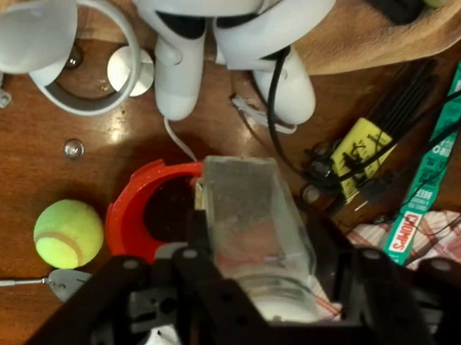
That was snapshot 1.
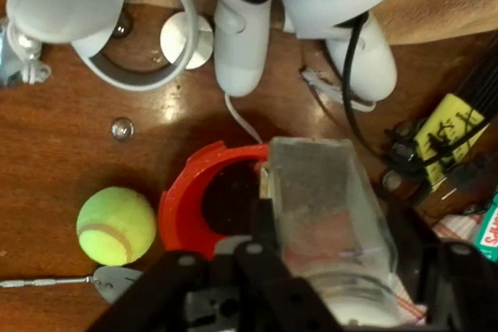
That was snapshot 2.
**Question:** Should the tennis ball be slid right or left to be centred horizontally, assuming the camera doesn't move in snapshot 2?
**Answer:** right

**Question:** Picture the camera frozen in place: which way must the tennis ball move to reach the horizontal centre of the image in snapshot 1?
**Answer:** right

